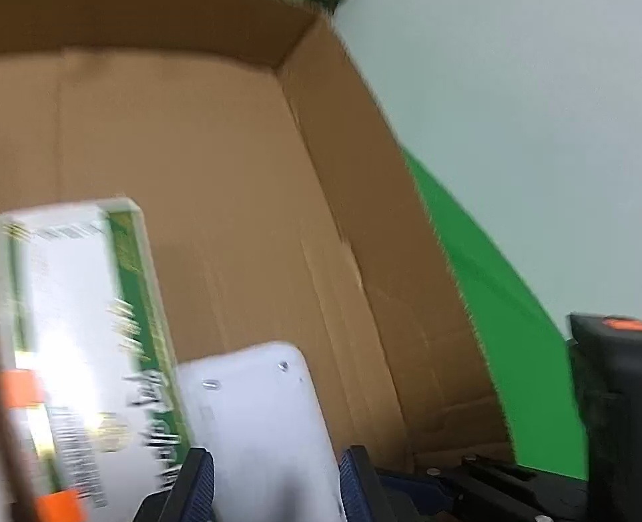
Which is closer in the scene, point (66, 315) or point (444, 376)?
point (66, 315)

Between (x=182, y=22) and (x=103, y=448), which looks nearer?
(x=103, y=448)

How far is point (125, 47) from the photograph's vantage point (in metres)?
0.258

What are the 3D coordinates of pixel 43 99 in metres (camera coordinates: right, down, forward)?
(-0.170, -0.115, 0.210)

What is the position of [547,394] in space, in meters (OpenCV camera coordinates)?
(0.265, 0.138, 0.408)

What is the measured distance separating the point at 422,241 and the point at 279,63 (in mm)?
204

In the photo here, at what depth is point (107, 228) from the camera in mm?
154

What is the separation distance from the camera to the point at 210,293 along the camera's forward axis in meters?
0.214

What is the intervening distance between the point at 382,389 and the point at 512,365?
0.781 ft

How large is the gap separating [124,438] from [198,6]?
0.934 feet

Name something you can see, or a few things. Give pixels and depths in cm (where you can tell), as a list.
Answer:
- shallow cardboard tray (170, 107): 26.1 cm
- green cloth (469, 301)

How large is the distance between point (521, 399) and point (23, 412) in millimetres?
418

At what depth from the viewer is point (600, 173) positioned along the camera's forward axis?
20.49 inches

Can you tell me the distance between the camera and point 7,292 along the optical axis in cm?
11.9

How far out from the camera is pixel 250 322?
219 mm

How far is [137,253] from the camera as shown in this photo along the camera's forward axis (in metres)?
0.156

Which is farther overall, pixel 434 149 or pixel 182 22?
pixel 434 149

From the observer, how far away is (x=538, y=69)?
580 mm
